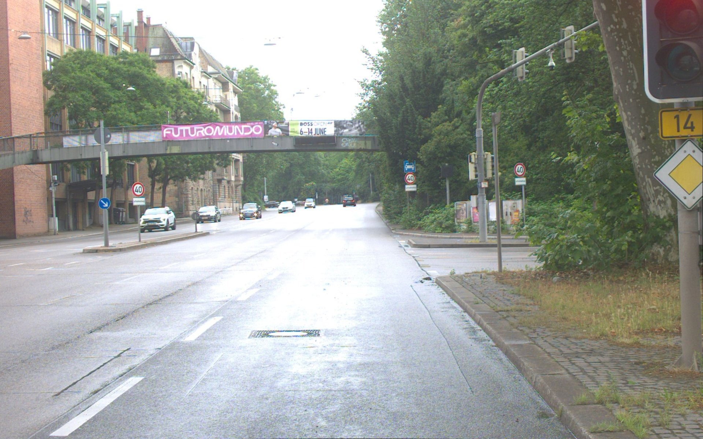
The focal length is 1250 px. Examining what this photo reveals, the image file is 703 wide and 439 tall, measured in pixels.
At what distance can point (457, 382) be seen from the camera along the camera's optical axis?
10.5m

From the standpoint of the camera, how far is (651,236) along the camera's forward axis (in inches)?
868

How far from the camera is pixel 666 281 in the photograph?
20582 mm

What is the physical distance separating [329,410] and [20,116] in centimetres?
7194

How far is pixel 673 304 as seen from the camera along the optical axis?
50.7ft

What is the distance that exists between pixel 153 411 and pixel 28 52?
73.6 meters

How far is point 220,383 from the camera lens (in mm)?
10667

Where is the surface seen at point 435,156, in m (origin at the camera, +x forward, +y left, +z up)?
(60.91, -4.21, 2.83)

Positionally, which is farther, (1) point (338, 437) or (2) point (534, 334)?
(2) point (534, 334)

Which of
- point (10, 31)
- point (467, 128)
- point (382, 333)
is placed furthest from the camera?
point (10, 31)

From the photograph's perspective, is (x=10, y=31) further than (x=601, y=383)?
Yes

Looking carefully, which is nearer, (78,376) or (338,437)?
(338,437)

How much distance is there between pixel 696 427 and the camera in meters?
7.79

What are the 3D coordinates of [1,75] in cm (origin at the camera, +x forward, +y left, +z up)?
(7798, 2159, 864)

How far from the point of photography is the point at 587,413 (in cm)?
853

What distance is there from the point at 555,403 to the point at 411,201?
61.2 metres

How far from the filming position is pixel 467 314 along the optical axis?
16956 mm

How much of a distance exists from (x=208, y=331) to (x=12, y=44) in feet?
219

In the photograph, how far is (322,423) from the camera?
8.60 m

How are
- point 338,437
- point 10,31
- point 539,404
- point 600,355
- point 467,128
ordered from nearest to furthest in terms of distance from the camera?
point 338,437
point 539,404
point 600,355
point 467,128
point 10,31

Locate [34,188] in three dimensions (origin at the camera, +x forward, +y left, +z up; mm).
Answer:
(79631, 19959, 1667)

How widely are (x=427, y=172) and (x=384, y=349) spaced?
50989 mm

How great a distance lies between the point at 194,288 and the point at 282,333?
8857 mm
